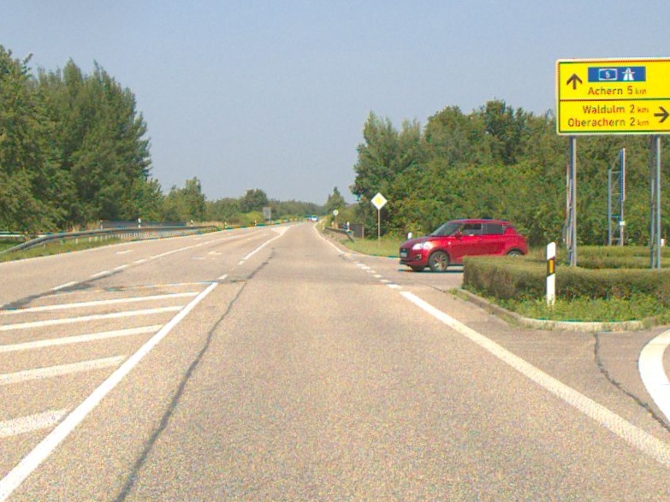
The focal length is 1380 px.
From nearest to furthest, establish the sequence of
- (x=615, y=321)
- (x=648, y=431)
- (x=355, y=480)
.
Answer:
(x=355, y=480) → (x=648, y=431) → (x=615, y=321)

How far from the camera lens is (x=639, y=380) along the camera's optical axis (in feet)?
43.8

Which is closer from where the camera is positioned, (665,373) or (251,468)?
(251,468)

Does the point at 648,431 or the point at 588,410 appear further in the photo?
the point at 588,410

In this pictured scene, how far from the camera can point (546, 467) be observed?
28.8ft

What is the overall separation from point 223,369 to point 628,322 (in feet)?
25.7

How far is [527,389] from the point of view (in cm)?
1264

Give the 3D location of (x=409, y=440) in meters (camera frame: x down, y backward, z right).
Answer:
(1.27, -9.74, 0.52)

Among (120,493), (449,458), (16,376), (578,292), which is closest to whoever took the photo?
(120,493)

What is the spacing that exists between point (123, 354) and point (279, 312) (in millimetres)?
7214

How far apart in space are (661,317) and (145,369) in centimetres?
961

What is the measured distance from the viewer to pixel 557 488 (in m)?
8.05

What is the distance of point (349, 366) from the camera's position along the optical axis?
47.6 feet

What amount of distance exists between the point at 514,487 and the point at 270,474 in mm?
1464

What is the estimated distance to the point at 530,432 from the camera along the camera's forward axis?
397 inches

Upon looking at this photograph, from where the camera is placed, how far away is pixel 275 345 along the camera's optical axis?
16.7 m

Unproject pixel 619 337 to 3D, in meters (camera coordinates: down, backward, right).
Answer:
(1.09, -18.41, 3.76)

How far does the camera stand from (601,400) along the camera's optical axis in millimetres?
11925

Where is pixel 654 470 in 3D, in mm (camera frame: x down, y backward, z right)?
(1298, -8639, 1976)

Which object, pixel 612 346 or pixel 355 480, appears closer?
pixel 355 480

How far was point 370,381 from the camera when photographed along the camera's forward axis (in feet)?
42.9

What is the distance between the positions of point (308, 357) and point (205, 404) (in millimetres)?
4004

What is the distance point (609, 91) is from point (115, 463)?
60.1 feet
